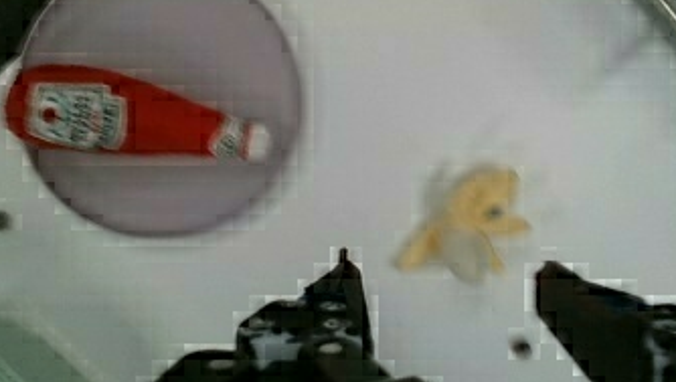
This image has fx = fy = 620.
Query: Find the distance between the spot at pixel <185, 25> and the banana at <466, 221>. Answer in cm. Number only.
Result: 29.7
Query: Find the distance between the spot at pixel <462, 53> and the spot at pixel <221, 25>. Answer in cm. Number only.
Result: 21.0
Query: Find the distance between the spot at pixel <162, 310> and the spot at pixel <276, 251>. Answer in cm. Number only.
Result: 11.0
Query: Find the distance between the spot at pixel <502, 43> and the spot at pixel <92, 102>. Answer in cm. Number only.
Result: 34.3
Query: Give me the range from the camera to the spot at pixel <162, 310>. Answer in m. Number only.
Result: 0.541
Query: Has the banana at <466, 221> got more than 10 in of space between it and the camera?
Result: Yes.
